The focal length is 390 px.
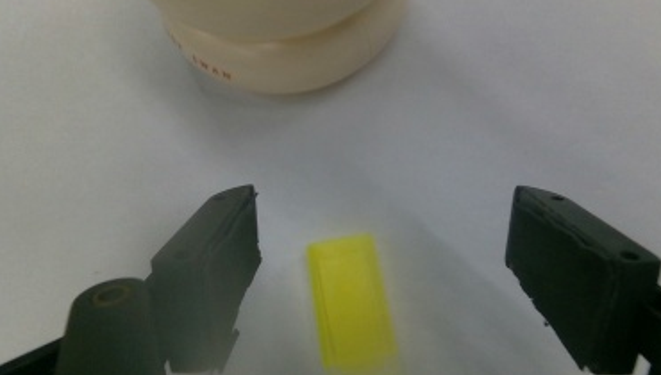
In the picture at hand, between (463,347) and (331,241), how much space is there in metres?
0.057

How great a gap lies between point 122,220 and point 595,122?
0.191m

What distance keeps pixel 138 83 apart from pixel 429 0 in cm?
13.5

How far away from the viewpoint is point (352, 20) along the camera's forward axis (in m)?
0.134

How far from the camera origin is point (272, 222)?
0.486ft

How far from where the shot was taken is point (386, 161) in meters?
0.152

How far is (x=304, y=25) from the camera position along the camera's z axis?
12.3cm

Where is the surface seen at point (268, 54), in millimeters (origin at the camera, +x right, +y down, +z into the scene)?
(-21, -46, 136)

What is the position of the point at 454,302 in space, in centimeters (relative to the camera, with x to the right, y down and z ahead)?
(4.4, 4.0, 13.4)

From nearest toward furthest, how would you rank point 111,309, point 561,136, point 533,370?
point 111,309
point 533,370
point 561,136

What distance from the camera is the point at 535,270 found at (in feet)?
0.281

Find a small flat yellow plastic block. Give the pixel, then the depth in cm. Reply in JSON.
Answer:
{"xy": [351, 300], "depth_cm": 12.6}

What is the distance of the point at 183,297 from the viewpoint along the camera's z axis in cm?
6.9

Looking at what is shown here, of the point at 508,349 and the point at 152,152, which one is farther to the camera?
the point at 152,152

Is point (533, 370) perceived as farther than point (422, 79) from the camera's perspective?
No

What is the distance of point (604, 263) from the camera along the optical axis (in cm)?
6.4

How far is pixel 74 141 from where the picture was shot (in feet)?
0.544

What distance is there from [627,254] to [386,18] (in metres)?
0.116
